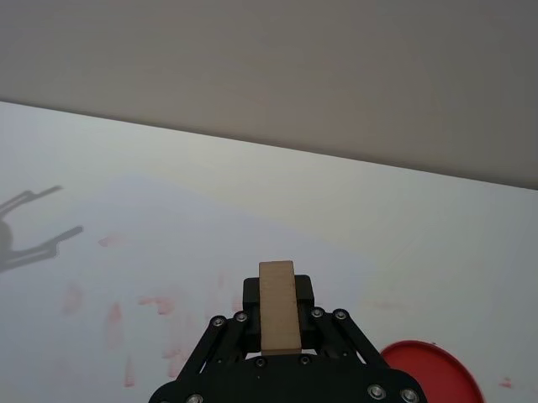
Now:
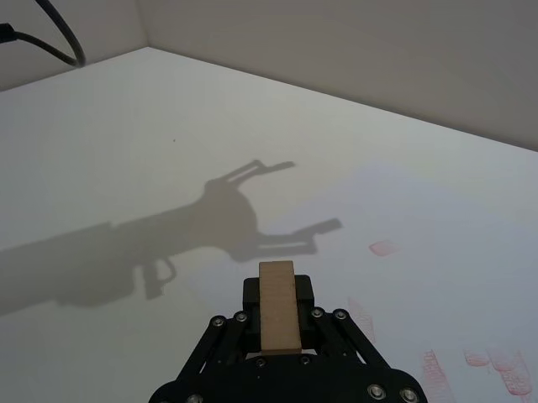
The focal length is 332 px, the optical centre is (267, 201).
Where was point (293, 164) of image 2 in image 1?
[60, 188]
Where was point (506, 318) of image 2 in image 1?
[178, 268]
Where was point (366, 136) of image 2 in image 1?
[129, 152]
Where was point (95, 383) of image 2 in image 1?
out of view
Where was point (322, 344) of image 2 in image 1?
on the gripper
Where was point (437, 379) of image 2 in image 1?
[114, 319]
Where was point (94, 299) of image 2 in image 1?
out of view
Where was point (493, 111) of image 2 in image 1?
[217, 118]
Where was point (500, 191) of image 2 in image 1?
[214, 178]
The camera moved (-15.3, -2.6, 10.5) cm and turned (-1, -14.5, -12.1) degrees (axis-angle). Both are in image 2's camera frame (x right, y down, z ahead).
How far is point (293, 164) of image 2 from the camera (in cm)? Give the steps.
Match in image 1: (60, 188)
Lens distortion: small
Without the rotation = (60, 188) rotated by (1, 14.5, 12.1) degrees = (169, 154)
Parallax in x = 169 - 293 = -124 px
Pixels from centre = 169 - 267 = -98 px
Depth = (focal length * move right - pixels from centre * move ahead) / parallax = (332 * (-15.3) - (-98) * 10.5) / (-124) = (-5079.6 - (-1029)) / (-124) = -4050.6 / (-124) = 32.7 cm
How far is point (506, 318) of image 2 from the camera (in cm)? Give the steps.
Match in image 1: (178, 268)
Lens distortion: small
Without the rotation = (178, 268) rotated by (1, 14.5, 12.1) degrees = (253, 249)
Parallax in x = 253 - 506 = -253 px
Pixels from centre = 253 - 267 = -14 px
Depth = (focal length * move right - pixels from centre * move ahead) / parallax = (332 * (-15.3) - (-14) * 10.5) / (-253) = (-5079.6 - (-147)) / (-253) = -4932.6 / (-253) = 19.5 cm
